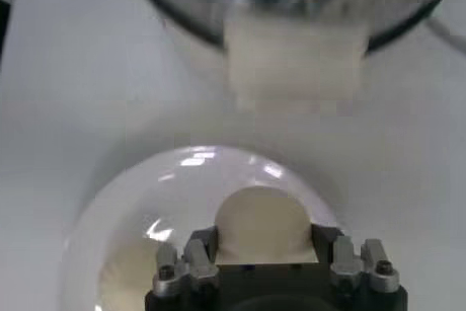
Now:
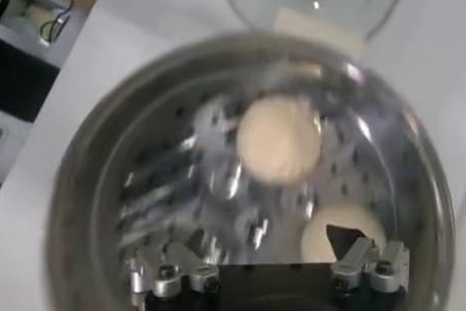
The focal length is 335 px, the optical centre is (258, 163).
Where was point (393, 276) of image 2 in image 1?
on the gripper
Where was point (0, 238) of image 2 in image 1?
[22, 78]
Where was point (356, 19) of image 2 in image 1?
out of view
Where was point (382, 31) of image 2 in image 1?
out of view
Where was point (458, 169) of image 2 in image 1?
out of view
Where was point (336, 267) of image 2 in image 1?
on the gripper
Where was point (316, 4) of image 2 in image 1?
out of view
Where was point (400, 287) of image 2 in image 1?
on the gripper
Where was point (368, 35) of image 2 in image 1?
out of view
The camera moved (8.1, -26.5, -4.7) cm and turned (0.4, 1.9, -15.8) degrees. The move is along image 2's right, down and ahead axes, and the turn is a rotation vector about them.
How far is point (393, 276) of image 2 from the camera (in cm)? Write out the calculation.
Same point in image 1: it moves with the camera, so can't triangulate
Depth ≈ 14.4 cm
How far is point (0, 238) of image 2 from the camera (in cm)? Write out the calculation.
Same point in image 1: (22, 78)
Lens distortion: small
Corrected for the turn = (22, 78) rotated by (-0.4, -1.9, 15.8) degrees = (38, 15)
Disparity in y = 15 - 238 = -223 px
Pixels from centre = 15 - 163 = -148 px
Depth = (focal length · move down - pixels from centre · move ahead) / disparity = (335 · (-26.5) - (-148) · (-4.7)) / (-223) = (-8877.5 - 695.6) / (-223) = -9573.1 / (-223) = 42.9 cm
